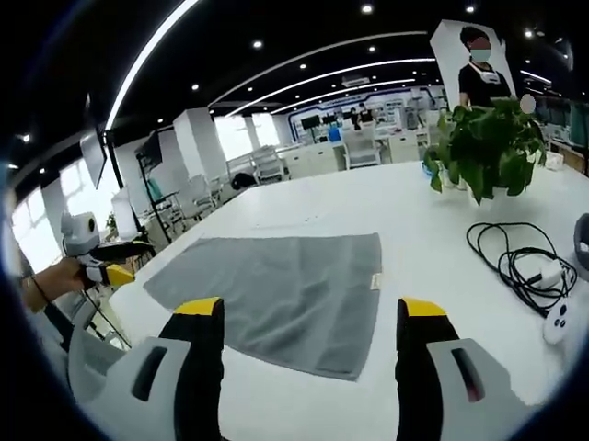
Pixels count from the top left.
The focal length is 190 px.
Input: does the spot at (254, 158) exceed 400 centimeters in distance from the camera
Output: no
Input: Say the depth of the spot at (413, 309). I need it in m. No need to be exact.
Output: Looks like 0.09 meters.
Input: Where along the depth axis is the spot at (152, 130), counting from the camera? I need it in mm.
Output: The depth is 3688 millimeters.
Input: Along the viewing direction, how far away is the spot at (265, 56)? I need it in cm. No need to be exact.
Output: About 285 centimeters from the camera.
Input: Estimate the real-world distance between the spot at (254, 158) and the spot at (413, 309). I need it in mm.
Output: That's roughly 3290 millimeters.
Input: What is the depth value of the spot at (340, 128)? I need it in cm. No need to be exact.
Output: 321 centimeters.
